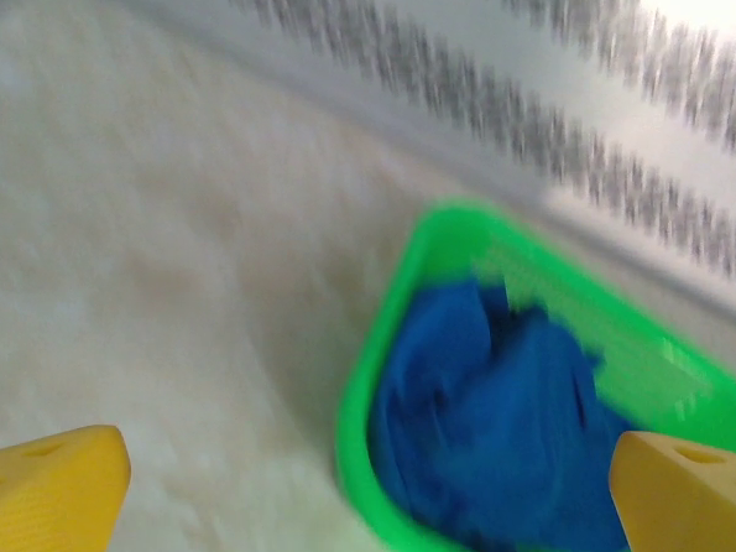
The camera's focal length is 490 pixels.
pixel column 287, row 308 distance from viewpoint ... 376 millimeters
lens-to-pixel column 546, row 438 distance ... 321 millimeters
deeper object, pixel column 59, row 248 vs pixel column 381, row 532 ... pixel column 59, row 248
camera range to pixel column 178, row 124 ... 425 millimeters
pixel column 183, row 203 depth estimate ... 385 millimeters
